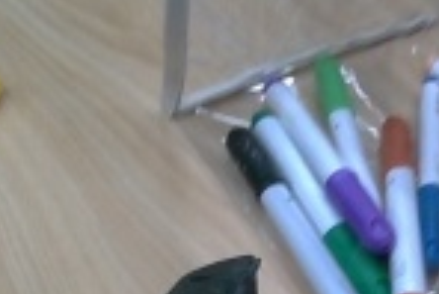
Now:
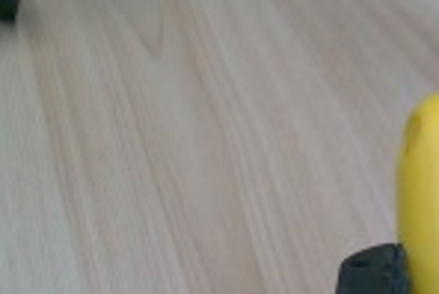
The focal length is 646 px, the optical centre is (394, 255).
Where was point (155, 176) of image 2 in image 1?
out of view
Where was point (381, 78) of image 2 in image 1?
[102, 159]
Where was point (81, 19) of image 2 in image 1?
out of view
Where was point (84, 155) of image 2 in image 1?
out of view
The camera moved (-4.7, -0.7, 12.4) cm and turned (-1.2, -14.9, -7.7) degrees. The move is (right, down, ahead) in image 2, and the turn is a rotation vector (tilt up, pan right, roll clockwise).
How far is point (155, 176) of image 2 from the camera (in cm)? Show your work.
In image 1: out of view, so can't triangulate
Estimated depth ≈ 20.1 cm
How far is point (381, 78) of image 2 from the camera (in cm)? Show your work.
In image 1: (102, 159)
Lens distortion: small
Without the rotation = (102, 159) rotated by (1.2, 14.9, 7.7) degrees = (300, 128)
Shift in x = 300 - 381 = -81 px
Pixels from centre = 300 - 394 = -94 px
Depth = (focal length · move right - pixels from centre · move ahead) / shift = (646 · (-4.7) - (-94) · 12.4) / (-81) = (-3036.2 - (-1165.6)) / (-81) = -1870.6 / (-81) = 23.1 cm
